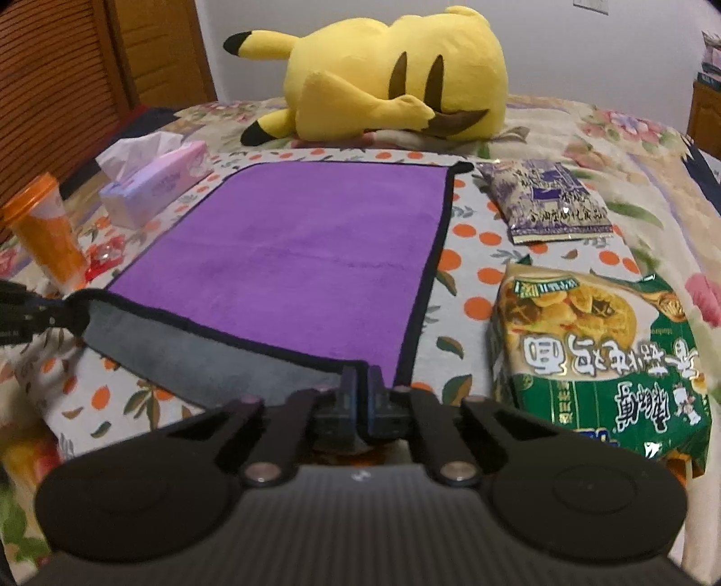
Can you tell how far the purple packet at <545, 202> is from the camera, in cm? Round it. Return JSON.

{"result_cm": 26}

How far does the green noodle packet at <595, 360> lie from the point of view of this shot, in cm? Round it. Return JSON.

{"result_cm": 13}

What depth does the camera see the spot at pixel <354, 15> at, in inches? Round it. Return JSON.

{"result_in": 45}

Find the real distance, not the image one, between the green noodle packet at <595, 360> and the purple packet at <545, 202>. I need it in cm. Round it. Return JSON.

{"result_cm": 18}

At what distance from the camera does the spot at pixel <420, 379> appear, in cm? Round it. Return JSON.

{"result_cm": 18}

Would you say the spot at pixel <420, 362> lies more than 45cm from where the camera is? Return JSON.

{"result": false}

